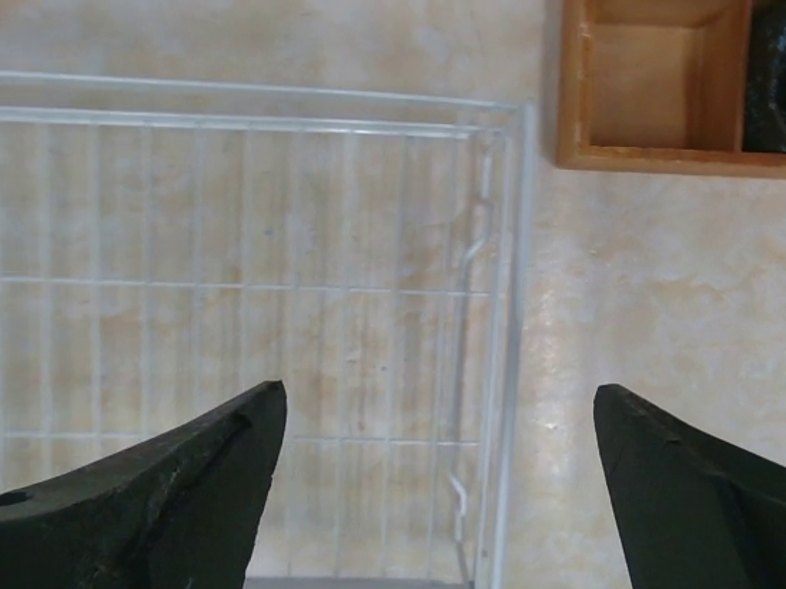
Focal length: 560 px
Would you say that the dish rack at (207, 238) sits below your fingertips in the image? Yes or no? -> No.
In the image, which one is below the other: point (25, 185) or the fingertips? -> The fingertips appear below point (25, 185) in the image.
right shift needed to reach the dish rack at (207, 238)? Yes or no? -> no
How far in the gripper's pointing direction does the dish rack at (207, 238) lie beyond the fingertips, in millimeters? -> 172 millimeters from the fingertips.
